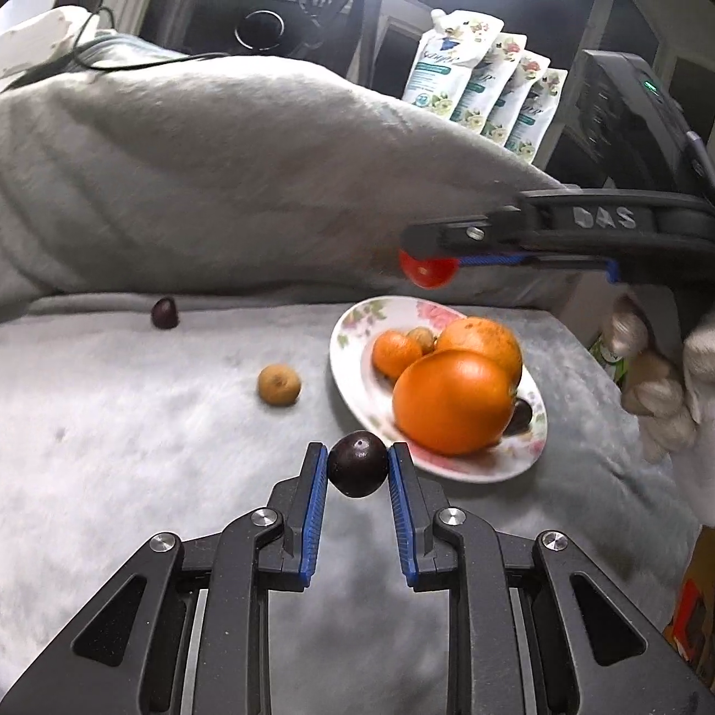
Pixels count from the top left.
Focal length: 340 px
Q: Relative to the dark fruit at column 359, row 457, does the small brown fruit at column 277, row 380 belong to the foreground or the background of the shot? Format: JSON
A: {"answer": "the background"}
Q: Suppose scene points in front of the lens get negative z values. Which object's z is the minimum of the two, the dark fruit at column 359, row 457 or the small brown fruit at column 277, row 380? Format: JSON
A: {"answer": "the small brown fruit"}
